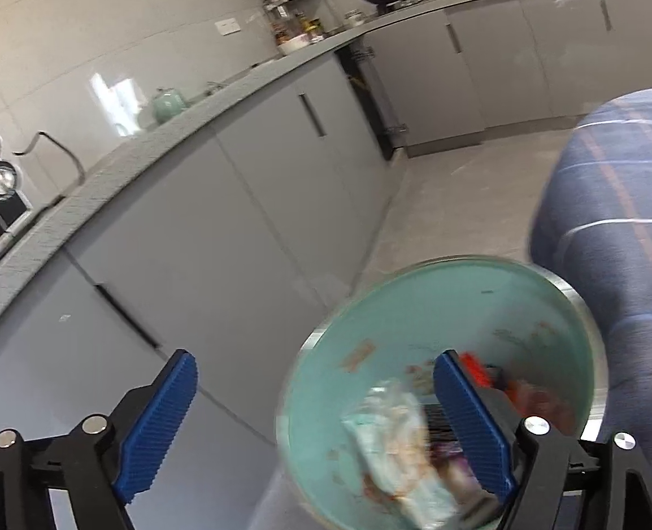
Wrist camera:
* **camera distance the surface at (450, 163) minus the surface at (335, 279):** 59.0 cm
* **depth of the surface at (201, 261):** 63.2 cm
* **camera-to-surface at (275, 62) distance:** 83.0 cm
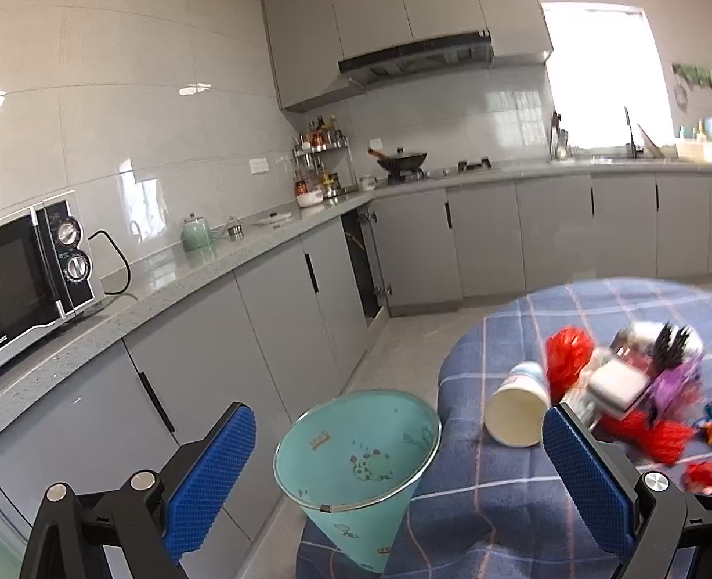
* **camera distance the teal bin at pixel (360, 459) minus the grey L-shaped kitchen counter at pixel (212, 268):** -27.7 cm
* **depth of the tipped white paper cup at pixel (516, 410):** 31.1 cm
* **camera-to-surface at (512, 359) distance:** 47.3 cm
